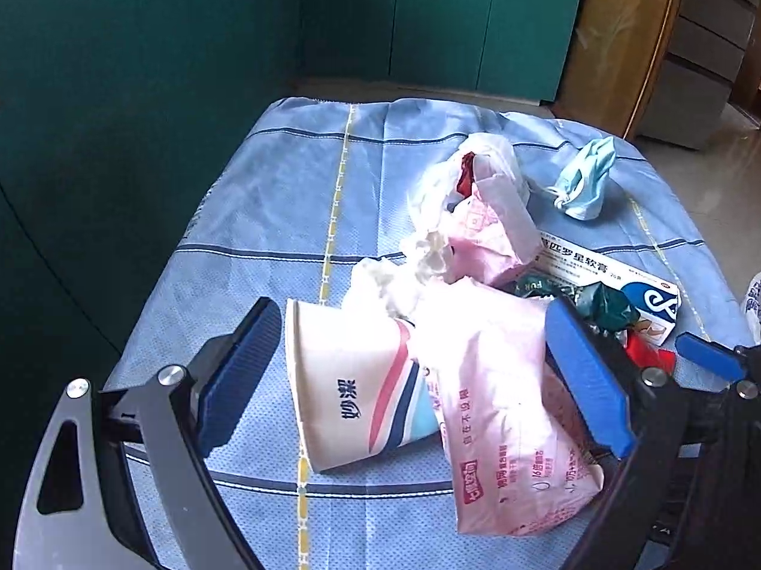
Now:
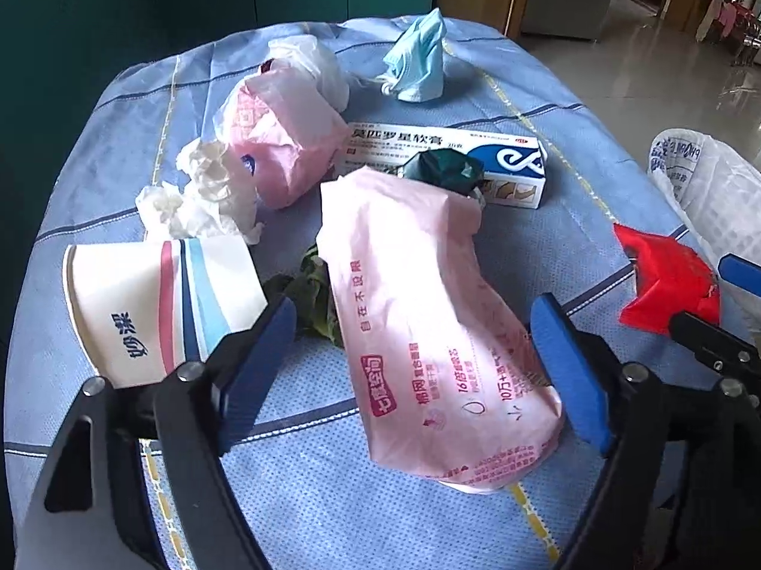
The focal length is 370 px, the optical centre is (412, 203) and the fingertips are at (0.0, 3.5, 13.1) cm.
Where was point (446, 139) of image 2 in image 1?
[610, 269]
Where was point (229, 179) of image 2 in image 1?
[445, 271]
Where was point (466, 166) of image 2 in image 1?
[628, 308]
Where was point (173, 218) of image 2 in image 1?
[388, 295]
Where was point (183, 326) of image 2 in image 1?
[399, 401]
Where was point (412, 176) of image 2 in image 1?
[585, 304]
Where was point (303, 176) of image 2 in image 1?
[499, 279]
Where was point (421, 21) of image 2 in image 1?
[594, 142]
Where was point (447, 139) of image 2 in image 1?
[610, 268]
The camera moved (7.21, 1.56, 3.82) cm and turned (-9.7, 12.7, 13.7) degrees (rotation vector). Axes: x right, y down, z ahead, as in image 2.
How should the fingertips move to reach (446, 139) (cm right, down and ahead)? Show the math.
Same point in image 1: (610, 269)
Lens distortion: too large to triangulate
Estimated depth ≈ 24.5 cm
Right of the camera = (x − centre x) × depth / focal length = (446 − 412) × 24.5 / 370 = 2.3 cm
Down from the camera = (y − centre y) × depth / focal length = (139 − 203) × 24.5 / 370 = -4.2 cm
From the fingertips = (right, down, depth) − fingertips = (2.3, -4.2, 24.5) − (0.0, 3.5, 13.1) = (2.3, -7.7, 11.4) cm
Between the fingers? no
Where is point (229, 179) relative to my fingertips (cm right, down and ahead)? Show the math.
Same point in image 1: (445, 271)
Lens distortion: too large to triangulate
Estimated depth ≈ 17.5 cm
Right of the camera ≈ -9.5 cm
Down from the camera ≈ -1.3 cm
From the fingertips = (right, down, depth) − fingertips = (-9.5, -1.3, 17.5) − (0.0, 3.5, 13.1) = (-9.5, -4.8, 4.4) cm
Between the fingers? no
